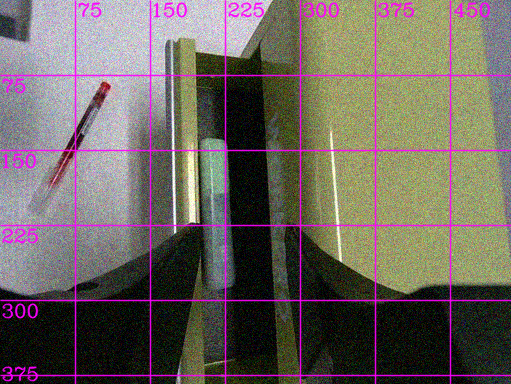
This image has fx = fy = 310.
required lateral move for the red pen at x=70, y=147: left
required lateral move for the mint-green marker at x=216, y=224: left
